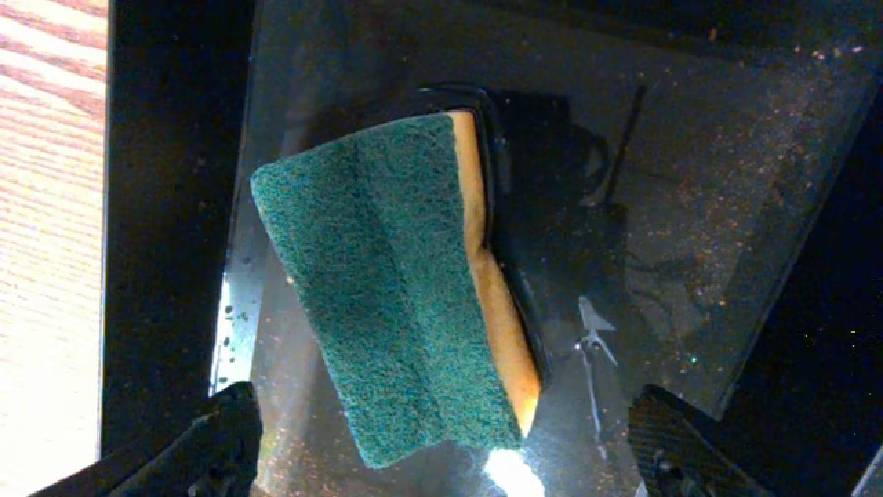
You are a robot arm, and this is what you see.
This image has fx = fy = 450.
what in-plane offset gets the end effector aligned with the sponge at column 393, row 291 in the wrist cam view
1.2 centimeters left; 1.4 centimeters up
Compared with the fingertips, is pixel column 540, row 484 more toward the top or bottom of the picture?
bottom
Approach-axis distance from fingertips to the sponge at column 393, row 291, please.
2.5 centimeters
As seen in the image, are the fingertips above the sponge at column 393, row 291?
no
